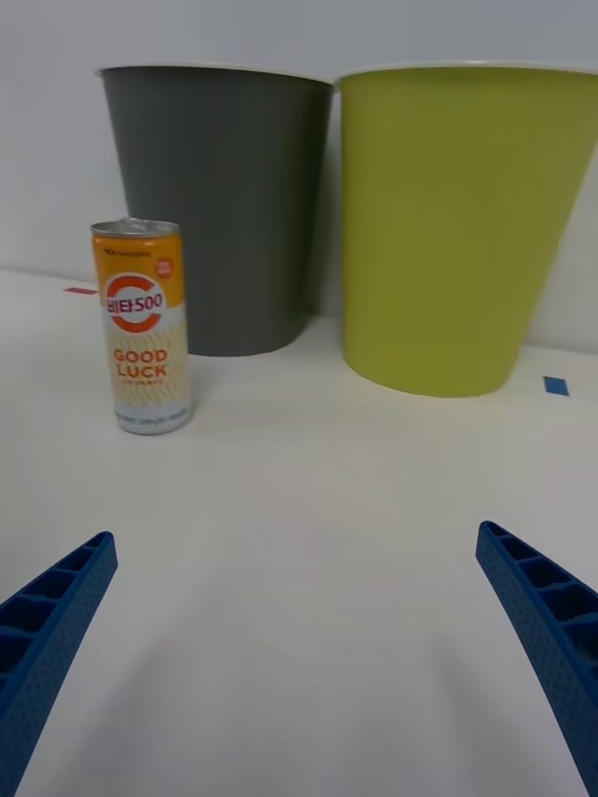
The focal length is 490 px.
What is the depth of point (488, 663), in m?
0.196
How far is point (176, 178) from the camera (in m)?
0.375
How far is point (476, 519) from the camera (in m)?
0.273
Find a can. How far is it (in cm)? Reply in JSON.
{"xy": [140, 275], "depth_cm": 28.0}
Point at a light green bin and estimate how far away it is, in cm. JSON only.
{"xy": [454, 214], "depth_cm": 33.2}
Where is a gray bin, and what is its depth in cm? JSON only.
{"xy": [242, 172], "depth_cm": 37.5}
